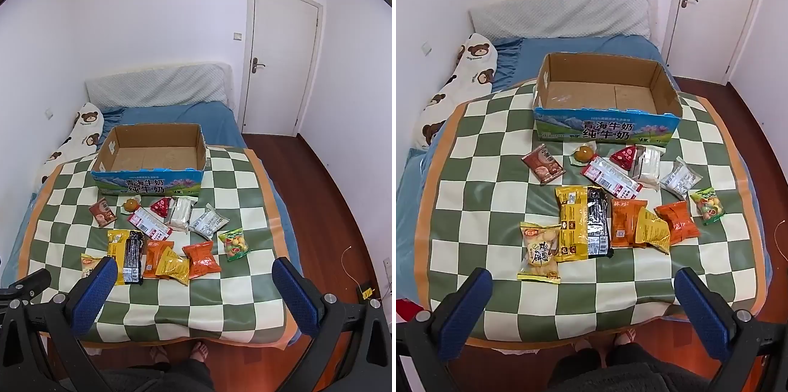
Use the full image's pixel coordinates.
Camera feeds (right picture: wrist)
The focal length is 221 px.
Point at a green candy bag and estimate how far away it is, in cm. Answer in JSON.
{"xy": [708, 205], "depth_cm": 43.4}
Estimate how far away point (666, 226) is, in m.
0.409
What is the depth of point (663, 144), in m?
0.484
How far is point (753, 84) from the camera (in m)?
1.410
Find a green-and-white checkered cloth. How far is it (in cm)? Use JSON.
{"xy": [495, 190], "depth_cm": 43.4}
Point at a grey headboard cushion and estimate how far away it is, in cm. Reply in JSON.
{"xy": [559, 14], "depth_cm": 116.6}
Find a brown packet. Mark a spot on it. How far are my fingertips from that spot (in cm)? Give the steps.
Where the fingertips would meet: pixel (581, 261), depth ≈ 13.1 cm
Brown packet: pixel (543, 162), depth ≈ 46.1 cm
Ahead = object depth - fingertip depth = 46.1 - 13.1 = 33.0 cm
Right of the fingertips ≈ -8.3 cm
Down from the fingertips ≈ -12.1 cm
Distance = √(ahead² + right² + down²) = √(33.0² + (-8.3)² + (-12.1)²) = 36.1 cm
